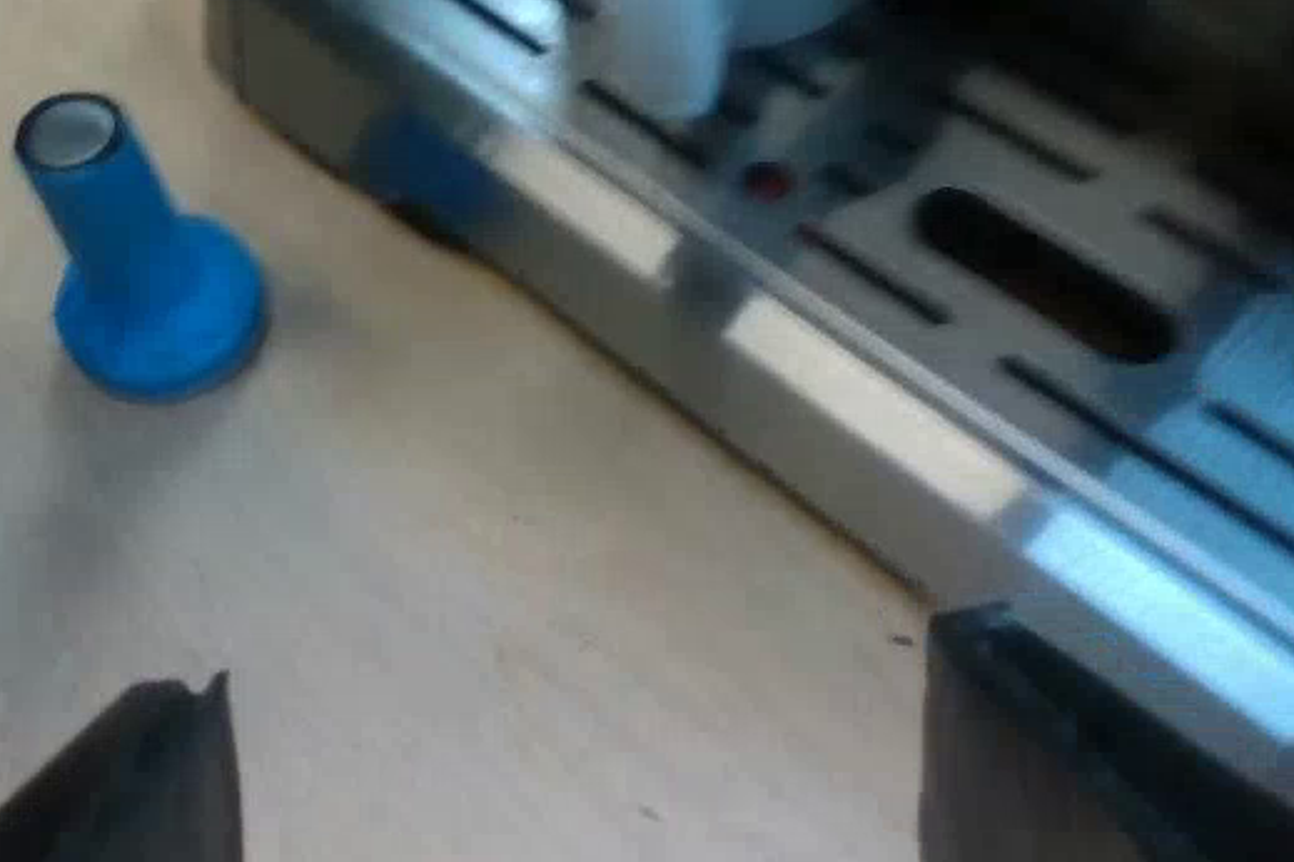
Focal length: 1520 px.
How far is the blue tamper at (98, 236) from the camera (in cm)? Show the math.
Actual size ≈ 7.3 cm
Opposite edges: (16, 147), (229, 378)
Apparent size = sqrt((229 - 16)^2 + (378 - 147)^2) = 314 px
Depth = focal length * actual size / apparent size = 1520 * 7.3 / 314 = 35.3 cm
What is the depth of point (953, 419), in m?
0.28
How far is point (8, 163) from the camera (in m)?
0.42
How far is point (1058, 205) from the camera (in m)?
0.31
